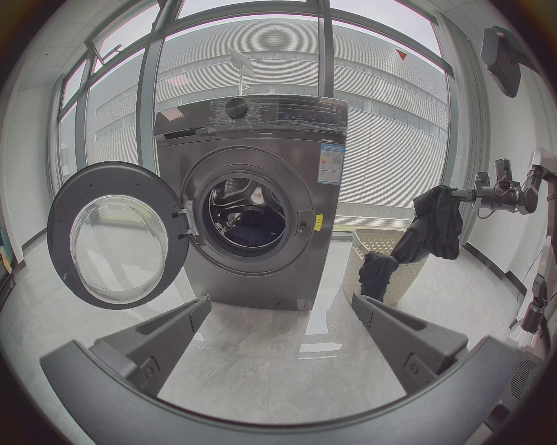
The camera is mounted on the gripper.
Along the camera's viewing axis, the point at x=315, y=153 is 0.366 metres out.
The camera is separated from the point at x=344, y=219 by 1.287 metres.
The point at x=185, y=164 sits 0.395 metres from the camera.
The z-distance from the camera to the point at x=383, y=243 is 0.738 metres.
Seen from the camera, the point at x=255, y=169 lies at a depth of 0.403 metres.
The distance from the camera to the point at x=305, y=359 comes out to 0.444 metres.
The distance from the camera to the point at x=313, y=206 is 0.430 metres.
A straight line from the point at x=305, y=359 to the point at x=315, y=153 would be 0.708 metres long.
